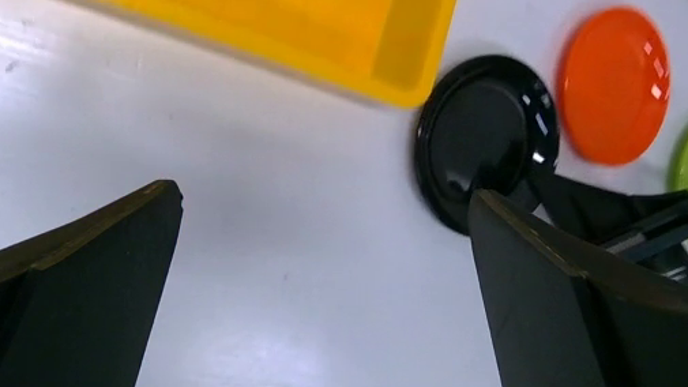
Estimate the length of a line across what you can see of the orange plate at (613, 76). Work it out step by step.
True size ≈ 14.8 cm
Edges: (614, 8), (614, 164)
Apparent size = 164 - 8 = 156 px
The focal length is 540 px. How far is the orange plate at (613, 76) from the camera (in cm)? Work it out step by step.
Distance from the camera = focal length · true size / apparent size = 540 · 14.8 / 156 = 51.2 cm
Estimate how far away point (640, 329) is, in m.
0.063
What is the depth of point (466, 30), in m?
0.432
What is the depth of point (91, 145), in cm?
31.5
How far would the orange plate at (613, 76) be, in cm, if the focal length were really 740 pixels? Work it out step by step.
Distance from the camera = focal length · true size / apparent size = 740 · 14.8 / 156 = 70.2 cm
